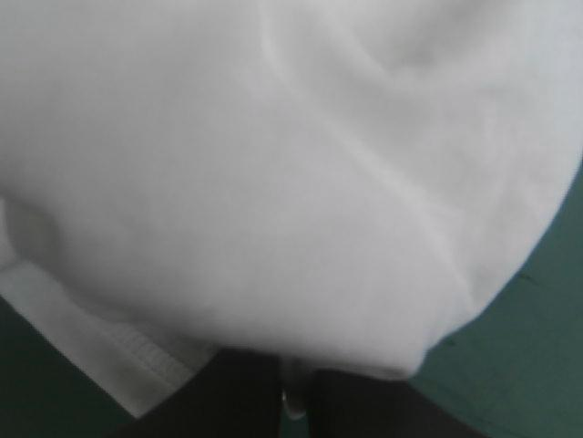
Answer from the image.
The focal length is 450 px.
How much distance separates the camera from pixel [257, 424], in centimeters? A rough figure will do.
6 cm.
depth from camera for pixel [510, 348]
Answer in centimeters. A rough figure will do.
11 cm.
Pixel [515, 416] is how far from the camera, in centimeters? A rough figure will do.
11 cm.
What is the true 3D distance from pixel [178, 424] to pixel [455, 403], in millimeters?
79 mm.
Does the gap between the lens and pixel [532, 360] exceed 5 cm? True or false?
True.
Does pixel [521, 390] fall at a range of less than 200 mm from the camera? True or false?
True.
